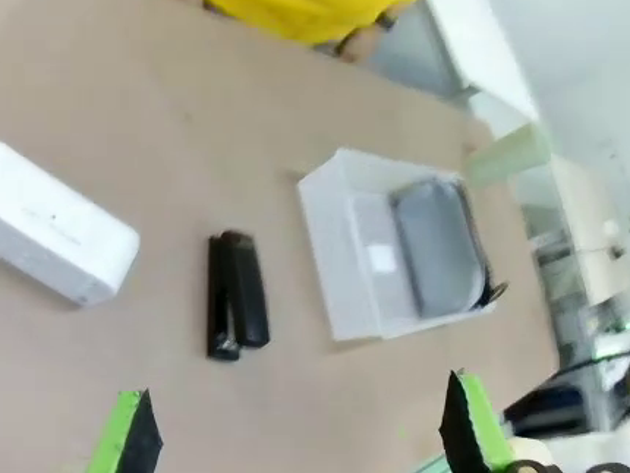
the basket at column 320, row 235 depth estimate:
604 mm
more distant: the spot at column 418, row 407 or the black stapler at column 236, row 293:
the spot at column 418, row 407
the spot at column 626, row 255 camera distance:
2865 mm
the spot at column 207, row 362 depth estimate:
463 mm
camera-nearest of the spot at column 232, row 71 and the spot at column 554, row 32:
the spot at column 232, row 71
